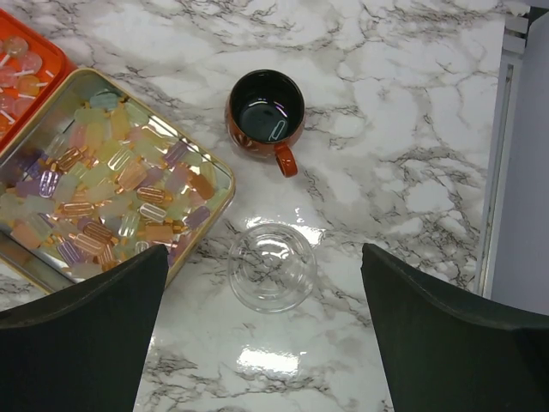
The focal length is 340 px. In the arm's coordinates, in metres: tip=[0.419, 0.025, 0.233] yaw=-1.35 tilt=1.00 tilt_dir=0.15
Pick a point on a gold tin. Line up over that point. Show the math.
Gold tin: at (52, 119)
Spot straight below the gripper: (249, 251)
Error right in the picture: about -0.191 m
Error up in the picture: about 0.126 m
Picture right, in the arm's axes = (cos(yaw), sin(yaw)) = (cos(-1.35), sin(-1.35)) = (0.219, -0.976)
Picture up, in the arm's axes = (-sin(yaw), cos(yaw)) = (0.976, 0.219)
Move = error right * picture right + error up * picture up = -0.191 * (0.219, -0.976) + 0.126 * (0.976, 0.219) = (0.081, 0.214) m
Goal = tip + move = (0.419, 0.025) + (0.081, 0.214) = (0.500, 0.239) m
Length of the move = sqrt(0.081^2 + 0.214^2) = 0.229 m
Lined up before the move (within 0.02 m)? 0.229 >= 0.02, so no
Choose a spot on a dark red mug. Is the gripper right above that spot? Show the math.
Dark red mug: at (266, 103)
Spot straight below the gripper: (249, 251)
Error right in the picture: about 0.017 m
Error up in the picture: about 0.155 m
Picture right, in the arm's axes = (cos(yaw), sin(yaw)) = (cos(-1.35), sin(-1.35)) = (0.219, -0.976)
Picture up, in the arm's axes = (-sin(yaw), cos(yaw)) = (0.976, 0.219)
Move = error right * picture right + error up * picture up = 0.017 * (0.219, -0.976) + 0.155 * (0.976, 0.219) = (0.155, 0.017) m
Goal = tip + move = (0.419, 0.025) + (0.155, 0.017) = (0.574, 0.042) m
Length of the move = sqrt(0.155^2 + 0.017^2) = 0.156 m
Lined up (within 0.02 m)? 0.156 >= 0.02, so no
